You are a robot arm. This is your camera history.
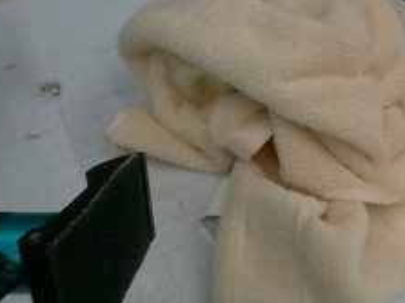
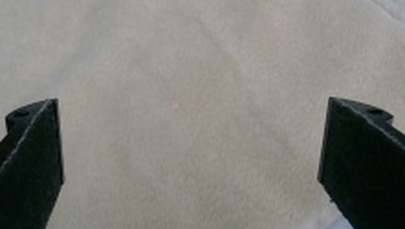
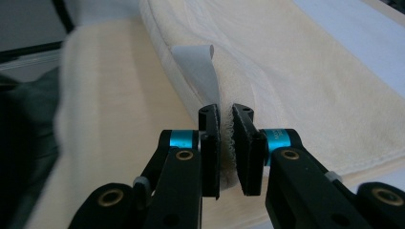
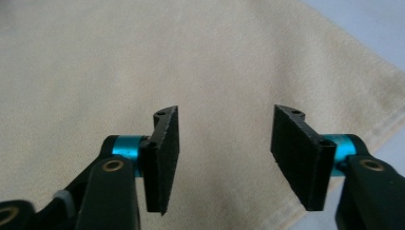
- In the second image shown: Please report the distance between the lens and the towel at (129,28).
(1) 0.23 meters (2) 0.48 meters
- (1)
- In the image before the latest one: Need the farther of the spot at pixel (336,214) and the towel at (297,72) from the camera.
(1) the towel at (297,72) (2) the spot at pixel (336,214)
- (1)
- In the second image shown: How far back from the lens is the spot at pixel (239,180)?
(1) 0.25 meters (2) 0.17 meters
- (2)
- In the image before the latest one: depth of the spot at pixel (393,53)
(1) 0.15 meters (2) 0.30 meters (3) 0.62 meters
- (2)
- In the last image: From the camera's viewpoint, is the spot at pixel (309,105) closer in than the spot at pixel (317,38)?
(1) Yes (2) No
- (1)
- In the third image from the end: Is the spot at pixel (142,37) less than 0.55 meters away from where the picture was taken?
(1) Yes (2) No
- (1)
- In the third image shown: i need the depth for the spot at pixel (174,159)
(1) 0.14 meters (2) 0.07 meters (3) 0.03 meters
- (2)
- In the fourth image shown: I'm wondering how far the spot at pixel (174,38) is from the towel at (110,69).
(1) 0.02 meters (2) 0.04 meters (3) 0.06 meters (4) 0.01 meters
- (3)
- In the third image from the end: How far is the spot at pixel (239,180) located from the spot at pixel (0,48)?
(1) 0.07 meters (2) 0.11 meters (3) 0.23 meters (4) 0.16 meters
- (4)
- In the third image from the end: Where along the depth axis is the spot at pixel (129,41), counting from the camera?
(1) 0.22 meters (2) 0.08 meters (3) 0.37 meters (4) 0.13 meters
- (1)
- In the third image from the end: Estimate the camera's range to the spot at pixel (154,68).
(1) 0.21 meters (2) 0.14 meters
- (1)
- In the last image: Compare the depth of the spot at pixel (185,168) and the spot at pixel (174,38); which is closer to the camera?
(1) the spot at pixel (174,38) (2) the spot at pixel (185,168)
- (2)
